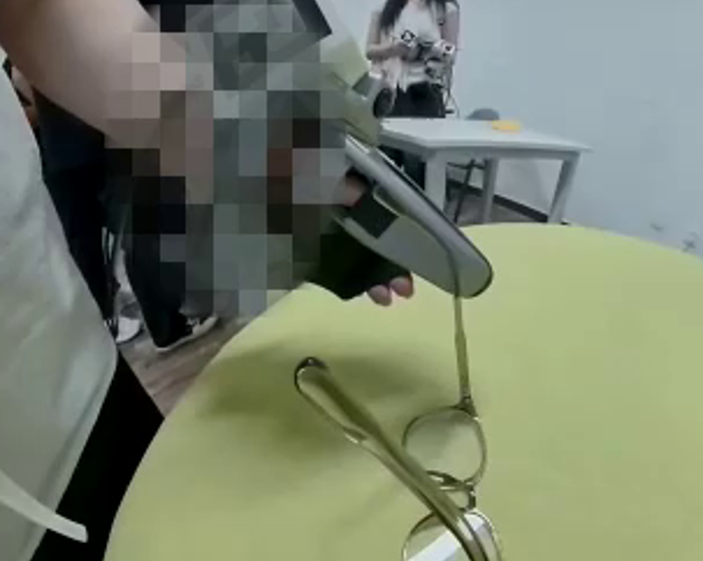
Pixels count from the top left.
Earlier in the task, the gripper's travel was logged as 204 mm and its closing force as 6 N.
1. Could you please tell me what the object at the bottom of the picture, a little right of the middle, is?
It is a pair of eyeglasses with a thin metal frame.
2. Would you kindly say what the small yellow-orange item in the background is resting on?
It is resting on the white table near the wall.
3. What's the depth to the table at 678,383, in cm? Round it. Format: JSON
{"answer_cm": 21}
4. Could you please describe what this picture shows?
A hand-held gripper is over a round yellow-green table with a pair of glasses on it, while a person holding a device stands behind a white table in the background.
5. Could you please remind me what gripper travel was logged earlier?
The logged gripper travel was 204 mm.
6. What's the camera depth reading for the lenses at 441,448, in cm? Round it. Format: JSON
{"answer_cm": 20}
